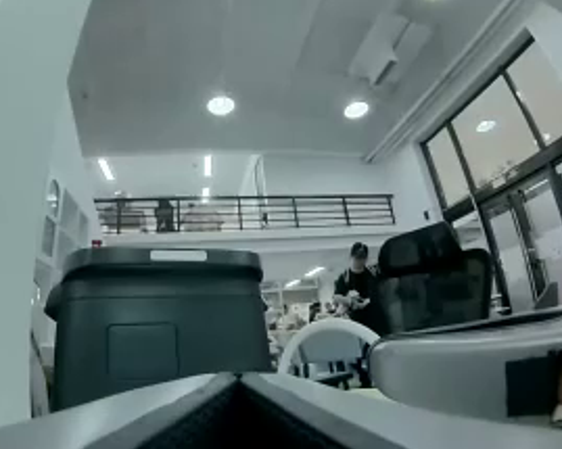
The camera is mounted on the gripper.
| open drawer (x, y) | open drawer not visible |
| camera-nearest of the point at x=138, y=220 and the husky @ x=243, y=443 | not in this picture |
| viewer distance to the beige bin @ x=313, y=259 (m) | no beige bin in view |
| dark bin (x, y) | x=155, y=318 |
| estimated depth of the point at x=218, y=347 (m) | 0.7 |
